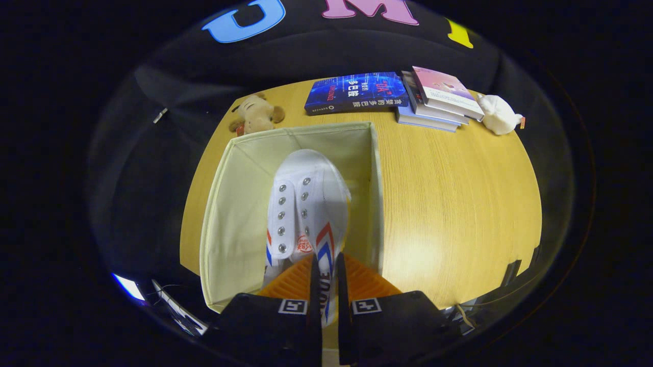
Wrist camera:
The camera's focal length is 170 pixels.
* **sensor-to-wooden table seen at (459, 204) distance (inches):** 10
* **viewer distance to the open cream fabric storage box seen at (229, 225) (inches):** 8
* **lens-to-brown plush toy seen at (256, 114) distance (inches):** 15
